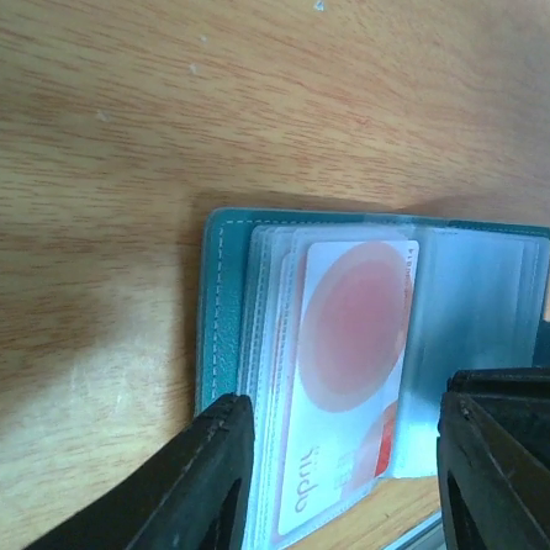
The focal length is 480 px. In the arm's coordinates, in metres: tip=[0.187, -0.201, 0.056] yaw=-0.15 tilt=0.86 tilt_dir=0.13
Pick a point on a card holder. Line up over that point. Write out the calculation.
Card holder: pixel (339, 318)
Where the gripper would land: (237, 363)
Error right in the picture ≈ 0.032 m
Error up in the picture ≈ 0.004 m
Picture right, in the arm's axes = (cos(yaw), sin(yaw)) = (cos(-0.15), sin(-0.15)) = (0.989, -0.149)
Picture up, in the arm's axes = (-sin(yaw), cos(yaw)) = (0.149, 0.989)
Move = error right × picture right + error up × picture up = 0.032 × (0.989, -0.149) + 0.004 × (0.149, 0.989) = (0.032, -0.001) m
New position = tip + move = (0.187, -0.201) + (0.032, -0.001) = (0.219, -0.202) m
Length of the move = √(0.032² + (-0.001)²) = 0.032 m
Lined up before moving (within 0.02 m)? 0.032 ≥ 0.02, so no
